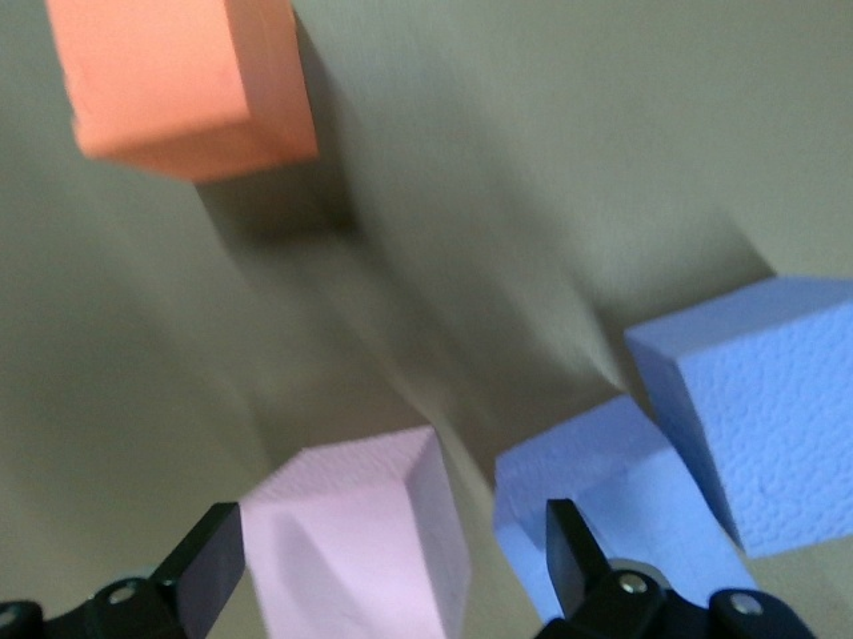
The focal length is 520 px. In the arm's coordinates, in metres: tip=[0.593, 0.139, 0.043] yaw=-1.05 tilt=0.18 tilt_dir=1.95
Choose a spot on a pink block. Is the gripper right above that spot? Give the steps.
Pink block: pixel (356, 553)
Spot straight below the gripper: (395, 509)
Offset right in the image: about -0.011 m
Offset up in the image: about -0.011 m
Image right, in the arm's axes = (cos(yaw), sin(yaw)) = (cos(-1.05), sin(-1.05)) = (0.498, -0.867)
Image up, in the arm's axes = (-sin(yaw), cos(yaw)) = (0.867, 0.498)
Move = offset right * image right + offset up * image up = -0.011 * (0.498, -0.867) + (-0.011) * (0.867, 0.498) = (-0.015, 0.004) m
Target = tip + move = (0.593, 0.139) + (-0.015, 0.004) = (0.578, 0.143) m
Length of the move = sqrt((-0.015)^2 + 0.004^2) = 0.016 m
Lined up (within 0.02 m)? 0.016 < 0.02, so yes
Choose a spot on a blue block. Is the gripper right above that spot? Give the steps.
Blue block: pixel (748, 372)
Spot straight below the gripper: (395, 509)
Offset right in the image: about 0.098 m
Offset up in the image: about 0.048 m
Image right, in the arm's axes = (cos(yaw), sin(yaw)) = (cos(-1.05), sin(-1.05)) = (0.498, -0.867)
Image up, in the arm's axes = (-sin(yaw), cos(yaw)) = (0.867, 0.498)
Move = offset right * image right + offset up * image up = 0.098 * (0.498, -0.867) + 0.048 * (0.867, 0.498) = (0.090, -0.061) m
Target = tip + move = (0.593, 0.139) + (0.090, -0.061) = (0.683, 0.078) m
Length of the move = sqrt(0.090^2 + (-0.061)^2) = 0.109 m
Lined up (within 0.02 m)? 0.109 >= 0.02, so no
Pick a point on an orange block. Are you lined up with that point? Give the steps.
Orange block: pixel (184, 87)
Spot straight below the gripper: (395, 509)
Offset right in the image: about -0.063 m
Offset up in the image: about 0.133 m
Image right, in the arm's axes = (cos(yaw), sin(yaw)) = (cos(-1.05), sin(-1.05)) = (0.498, -0.867)
Image up, in the arm's axes = (-sin(yaw), cos(yaw)) = (0.867, 0.498)
Move = offset right * image right + offset up * image up = -0.063 * (0.498, -0.867) + 0.133 * (0.867, 0.498) = (0.084, 0.121) m
Target = tip + move = (0.593, 0.139) + (0.084, 0.121) = (0.677, 0.260) m
Length of the move = sqrt(0.084^2 + 0.121^2) = 0.147 m
Lined up (within 0.02 m)? 0.147 >= 0.02, so no
